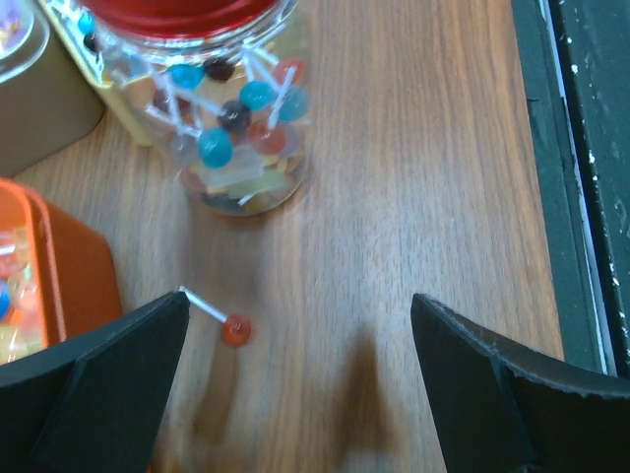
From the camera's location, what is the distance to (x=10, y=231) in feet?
0.613

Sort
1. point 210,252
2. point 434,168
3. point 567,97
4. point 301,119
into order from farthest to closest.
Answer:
point 567,97 → point 434,168 → point 210,252 → point 301,119

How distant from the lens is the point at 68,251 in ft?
0.522

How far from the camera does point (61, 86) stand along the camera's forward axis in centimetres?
19.2

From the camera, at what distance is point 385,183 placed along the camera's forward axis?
220 millimetres

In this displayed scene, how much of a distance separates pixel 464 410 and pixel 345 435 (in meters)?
0.097

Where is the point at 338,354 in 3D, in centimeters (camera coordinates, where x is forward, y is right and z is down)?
(19.0, 0.8, 5.7)

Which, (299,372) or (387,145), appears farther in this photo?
(387,145)

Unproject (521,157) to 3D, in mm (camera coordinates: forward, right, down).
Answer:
(230, 121, -50)

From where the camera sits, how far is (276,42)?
0.128 metres

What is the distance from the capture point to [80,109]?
0.686 ft

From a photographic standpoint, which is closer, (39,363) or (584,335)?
(39,363)

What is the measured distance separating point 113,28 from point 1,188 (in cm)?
8.6

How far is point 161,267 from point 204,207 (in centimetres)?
3.9

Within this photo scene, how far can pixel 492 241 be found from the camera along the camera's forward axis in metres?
0.212

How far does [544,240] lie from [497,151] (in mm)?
60

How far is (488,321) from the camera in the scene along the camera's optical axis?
0.649 feet

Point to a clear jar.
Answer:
[241,138]
